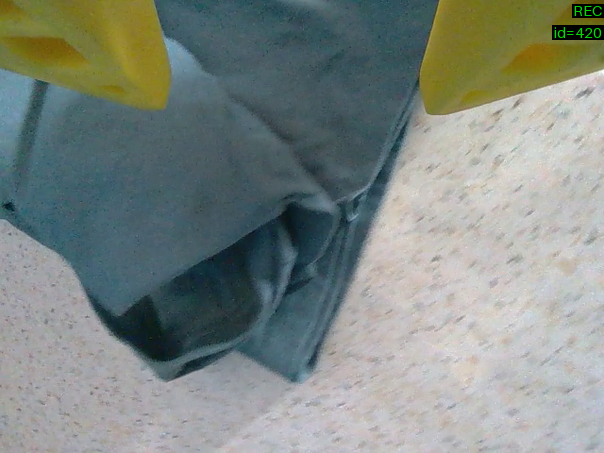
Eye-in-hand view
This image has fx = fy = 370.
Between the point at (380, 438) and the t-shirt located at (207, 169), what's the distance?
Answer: Approximately 0.167 metres.
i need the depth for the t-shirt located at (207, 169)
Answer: The camera is 0.150 metres from the t-shirt located at (207, 169).
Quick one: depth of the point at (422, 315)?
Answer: The point at (422, 315) sits about 0.188 metres away.
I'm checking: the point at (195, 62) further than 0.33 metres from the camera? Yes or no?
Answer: No.
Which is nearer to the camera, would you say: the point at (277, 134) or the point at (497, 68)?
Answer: Should be the point at (497, 68).
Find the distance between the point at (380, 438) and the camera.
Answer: I'd estimate 0.197 metres.
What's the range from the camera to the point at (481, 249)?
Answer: Close to 0.177 metres.
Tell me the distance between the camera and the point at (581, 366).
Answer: I'd say 0.164 metres.
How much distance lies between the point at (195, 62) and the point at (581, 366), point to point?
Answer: Around 0.246 metres, point to point.
